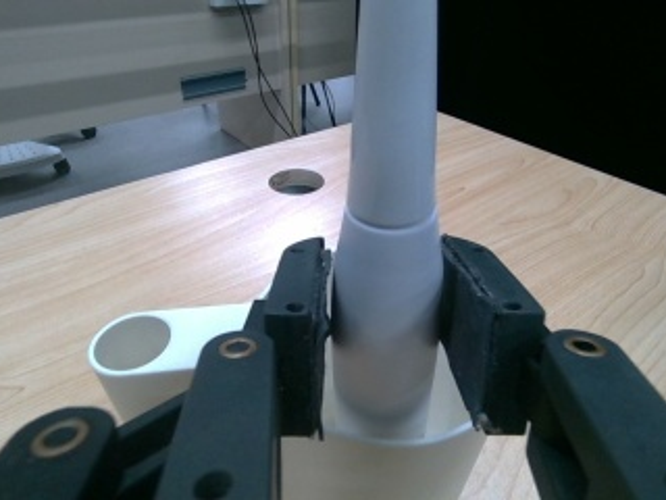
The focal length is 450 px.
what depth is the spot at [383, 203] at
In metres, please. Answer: 0.08 m
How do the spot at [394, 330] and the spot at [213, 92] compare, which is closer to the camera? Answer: The spot at [394, 330]
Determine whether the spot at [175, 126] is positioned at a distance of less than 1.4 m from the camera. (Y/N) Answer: N
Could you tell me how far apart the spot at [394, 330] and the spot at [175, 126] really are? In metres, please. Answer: 2.16 m
